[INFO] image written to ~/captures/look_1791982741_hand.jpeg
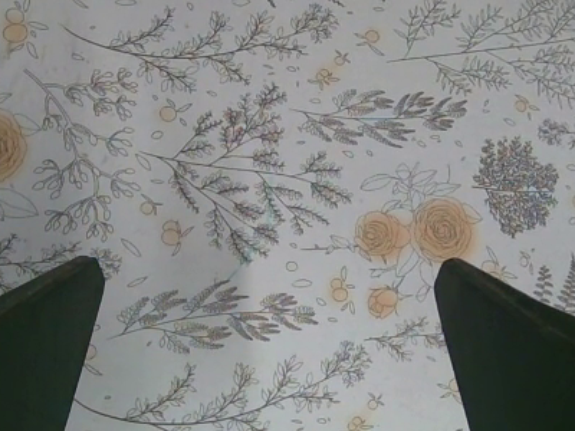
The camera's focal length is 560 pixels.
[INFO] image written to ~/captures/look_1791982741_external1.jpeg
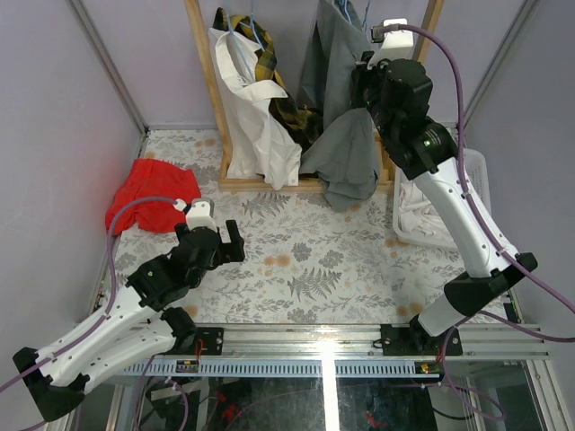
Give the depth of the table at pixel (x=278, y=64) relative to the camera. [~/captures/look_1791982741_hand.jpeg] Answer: approximately 0.329 metres
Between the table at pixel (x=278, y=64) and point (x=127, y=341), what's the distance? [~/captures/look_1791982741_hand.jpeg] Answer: approximately 0.178 metres
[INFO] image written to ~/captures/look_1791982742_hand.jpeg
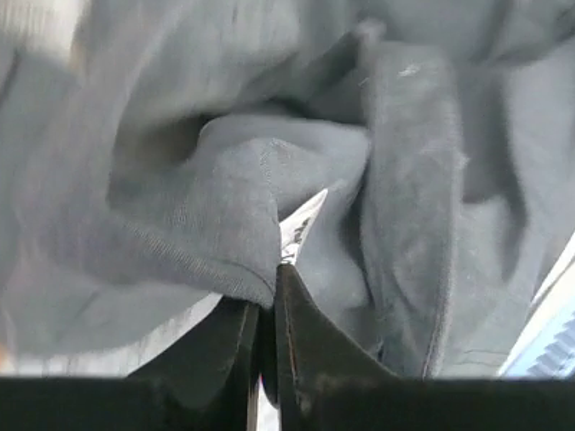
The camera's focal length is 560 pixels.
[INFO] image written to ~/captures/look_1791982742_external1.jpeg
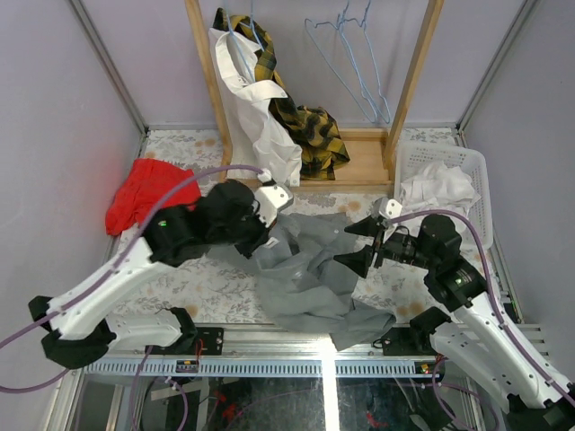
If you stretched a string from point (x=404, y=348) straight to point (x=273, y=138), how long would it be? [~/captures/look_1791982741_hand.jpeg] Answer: approximately 0.143 metres
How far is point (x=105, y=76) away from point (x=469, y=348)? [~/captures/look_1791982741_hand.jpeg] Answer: approximately 0.254 metres
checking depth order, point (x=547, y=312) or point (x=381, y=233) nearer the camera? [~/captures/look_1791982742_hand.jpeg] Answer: point (x=381, y=233)
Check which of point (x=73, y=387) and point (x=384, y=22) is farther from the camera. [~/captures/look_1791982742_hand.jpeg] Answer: point (x=384, y=22)
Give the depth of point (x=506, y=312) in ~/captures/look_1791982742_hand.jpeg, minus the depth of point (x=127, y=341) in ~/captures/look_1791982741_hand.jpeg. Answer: -0.046 metres
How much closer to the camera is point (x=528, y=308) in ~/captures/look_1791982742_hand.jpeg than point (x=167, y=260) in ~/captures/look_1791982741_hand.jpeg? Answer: 0.047 metres
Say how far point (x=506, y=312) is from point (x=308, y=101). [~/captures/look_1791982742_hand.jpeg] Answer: approximately 0.176 metres
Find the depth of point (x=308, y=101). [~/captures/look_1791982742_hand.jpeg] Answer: approximately 0.352 metres
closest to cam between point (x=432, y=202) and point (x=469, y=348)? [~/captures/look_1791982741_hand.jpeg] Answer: point (x=469, y=348)
